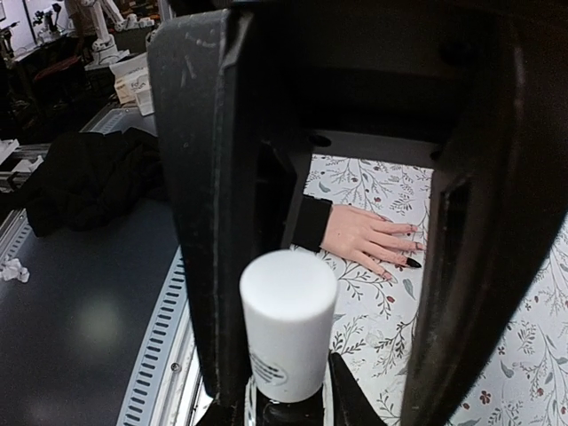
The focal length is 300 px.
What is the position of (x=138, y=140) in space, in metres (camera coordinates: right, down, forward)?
(-0.268, -0.129, 0.501)

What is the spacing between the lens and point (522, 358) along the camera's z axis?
278mm

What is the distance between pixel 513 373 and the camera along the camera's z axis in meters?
0.267

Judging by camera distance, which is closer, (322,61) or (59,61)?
(322,61)

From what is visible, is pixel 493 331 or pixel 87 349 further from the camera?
pixel 87 349

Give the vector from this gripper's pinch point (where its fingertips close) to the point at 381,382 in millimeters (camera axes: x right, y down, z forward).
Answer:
(105, 136, 193)

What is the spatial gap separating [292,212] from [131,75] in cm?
86.8

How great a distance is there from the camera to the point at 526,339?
294 mm

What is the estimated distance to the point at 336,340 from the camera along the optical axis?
32.4cm

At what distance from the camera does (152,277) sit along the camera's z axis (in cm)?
38.0

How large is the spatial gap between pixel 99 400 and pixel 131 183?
0.326 metres

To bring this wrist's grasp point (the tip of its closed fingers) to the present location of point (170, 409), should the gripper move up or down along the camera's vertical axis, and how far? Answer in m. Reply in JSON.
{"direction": "down", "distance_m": 0.163}

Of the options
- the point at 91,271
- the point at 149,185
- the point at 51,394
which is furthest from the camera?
the point at 149,185

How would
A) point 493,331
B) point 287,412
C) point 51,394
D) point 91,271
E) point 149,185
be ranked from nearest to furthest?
point 493,331
point 287,412
point 51,394
point 91,271
point 149,185

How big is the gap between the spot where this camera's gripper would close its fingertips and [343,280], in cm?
29.7

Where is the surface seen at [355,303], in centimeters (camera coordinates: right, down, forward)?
(8.7, 11.3, 35.5)

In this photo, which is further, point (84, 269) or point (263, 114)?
point (84, 269)

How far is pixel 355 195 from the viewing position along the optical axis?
1.590 feet

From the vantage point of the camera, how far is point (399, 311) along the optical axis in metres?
0.345

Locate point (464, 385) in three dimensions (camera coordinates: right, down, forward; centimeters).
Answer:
(3.1, 3.0, 3.9)

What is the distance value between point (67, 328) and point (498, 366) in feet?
1.858

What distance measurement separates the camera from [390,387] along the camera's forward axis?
28.0 cm

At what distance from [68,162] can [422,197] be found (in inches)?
23.94

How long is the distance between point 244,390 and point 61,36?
3784 mm

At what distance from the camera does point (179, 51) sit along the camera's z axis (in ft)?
0.151

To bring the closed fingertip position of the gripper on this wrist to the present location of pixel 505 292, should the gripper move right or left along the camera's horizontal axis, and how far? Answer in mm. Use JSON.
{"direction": "right", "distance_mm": 32}

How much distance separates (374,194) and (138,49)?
1099 mm
